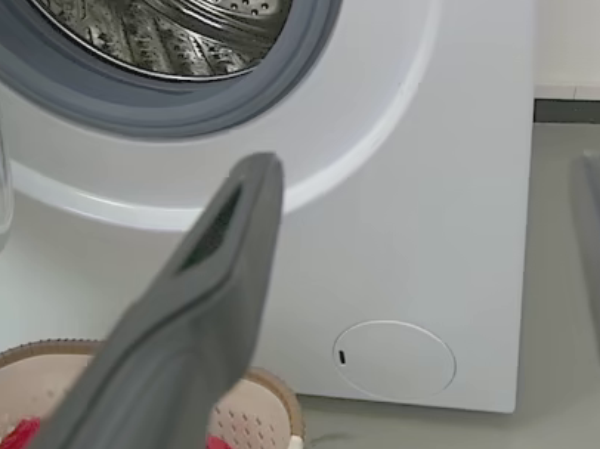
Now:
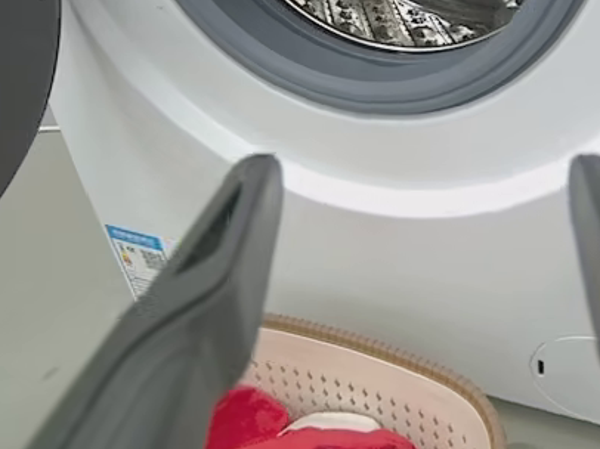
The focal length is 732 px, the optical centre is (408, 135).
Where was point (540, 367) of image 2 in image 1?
[341, 356]
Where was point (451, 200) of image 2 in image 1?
hidden
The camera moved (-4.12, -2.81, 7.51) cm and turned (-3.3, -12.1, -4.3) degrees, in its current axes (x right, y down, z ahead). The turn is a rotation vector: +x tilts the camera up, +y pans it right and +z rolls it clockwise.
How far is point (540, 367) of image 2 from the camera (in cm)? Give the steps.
Same point in image 1: (341, 356)
Lens distortion: small
With the camera's turn undone = (341, 356) rotated by (3.3, 12.1, 4.3) degrees = (481, 311)
Shift in x = 481 - 540 = -59 px
Pixels from centre = 481 - 408 = 73 px
Depth = (focal length * move right - pixels from centre * move ahead) / shift = (732 * (-4.12) - 73 * 7.51) / (-59) = (-3015.84 - 548.23) / (-59) = -3564.07 / (-59) = 60.4 cm
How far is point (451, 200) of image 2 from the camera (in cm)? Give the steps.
Same point in image 1: hidden, so can't triangulate
Estimated depth: about 54.4 cm
